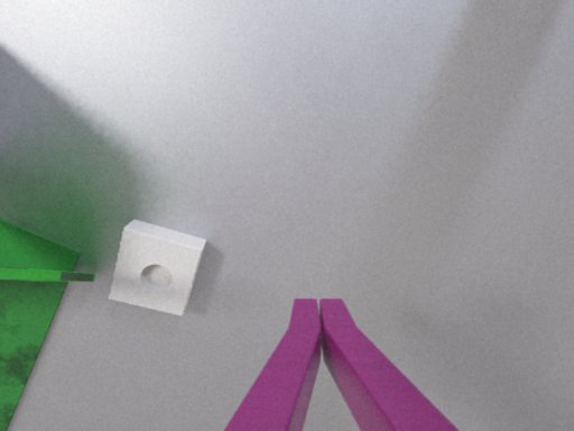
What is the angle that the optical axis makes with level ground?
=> 71°.
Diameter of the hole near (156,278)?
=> 23 mm.
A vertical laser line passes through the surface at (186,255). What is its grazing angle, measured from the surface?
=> 90°.
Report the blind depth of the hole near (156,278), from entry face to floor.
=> 7 mm.
